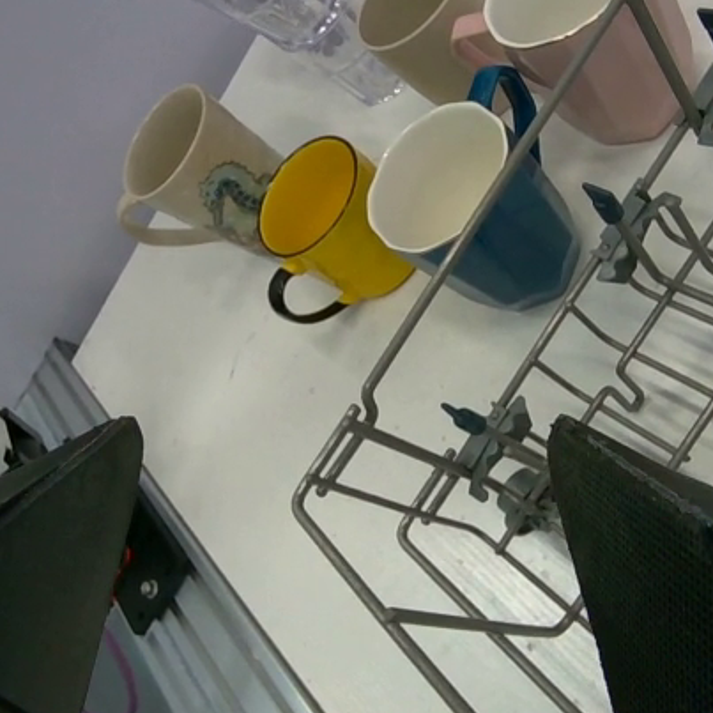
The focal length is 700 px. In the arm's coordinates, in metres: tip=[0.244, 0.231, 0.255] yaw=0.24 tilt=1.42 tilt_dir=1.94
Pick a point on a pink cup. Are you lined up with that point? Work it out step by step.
Pink cup: at (547, 0)
Where the gripper would land if it went straight down: (689, 563)
Gap right in the picture ~ 0.016 m (measured in the arm's xy plane; from this camera angle, the point appears left of the landing spot)
Gap up in the picture ~ 0.277 m
Picture right, in the arm's axes = (cos(yaw), sin(yaw)) = (cos(0.24), sin(0.24)) = (0.971, 0.238)
Picture up, in the arm's axes = (-sin(yaw), cos(yaw)) = (-0.238, 0.971)
Move = gap right * picture right + gap up * picture up = 0.016 * (0.971, 0.238) + 0.277 * (-0.238, 0.971) = (-0.050, 0.273) m
Goal = tip + move = (0.244, 0.231) + (-0.050, 0.273) = (0.194, 0.504) m
Length of the move = sqrt((-0.050)**2 + 0.273**2) = 0.278 m
Lined up (within 0.02 m)? 0.278 >= 0.02, so no
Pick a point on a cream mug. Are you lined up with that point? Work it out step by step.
Cream mug: at (197, 167)
Where the gripper would land if it went straight down: (689, 563)
Gap right in the picture ~ -0.222 m
Gap up in the picture ~ 0.266 m
Picture right, in the arm's axes = (cos(yaw), sin(yaw)) = (cos(0.24), sin(0.24)) = (0.971, 0.238)
Picture up, in the arm's axes = (-sin(yaw), cos(yaw)) = (-0.238, 0.971)
Move = gap right * picture right + gap up * picture up = -0.222 * (0.971, 0.238) + 0.266 * (-0.238, 0.971) = (-0.279, 0.205) m
Goal = tip + move = (0.244, 0.231) + (-0.279, 0.205) = (-0.035, 0.436) m
Length of the move = sqrt((-0.279)**2 + 0.205**2) = 0.346 m
Lined up (within 0.02 m)? 0.346 >= 0.02, so no
